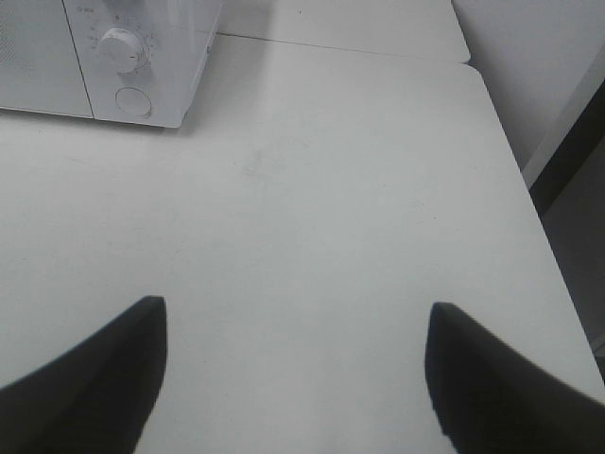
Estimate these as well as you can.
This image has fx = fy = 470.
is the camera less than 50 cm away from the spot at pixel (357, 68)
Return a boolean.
False
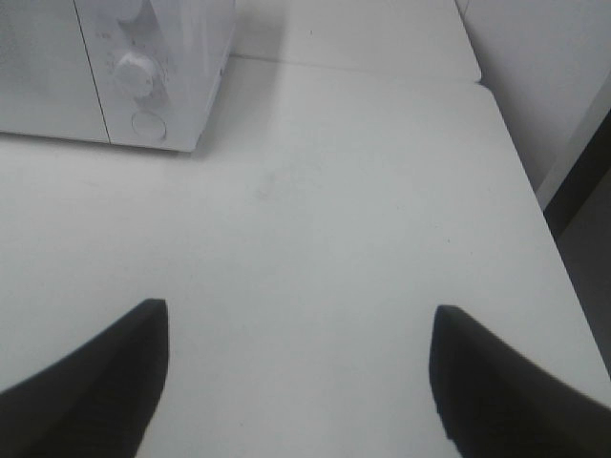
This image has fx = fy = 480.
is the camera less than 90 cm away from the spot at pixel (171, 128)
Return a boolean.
True
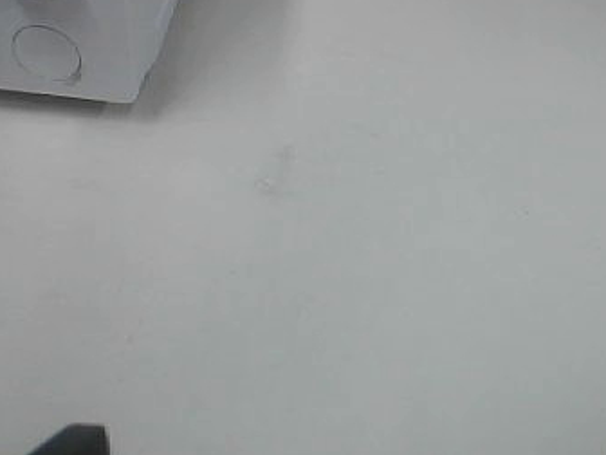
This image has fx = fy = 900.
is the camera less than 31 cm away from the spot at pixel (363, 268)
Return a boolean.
False
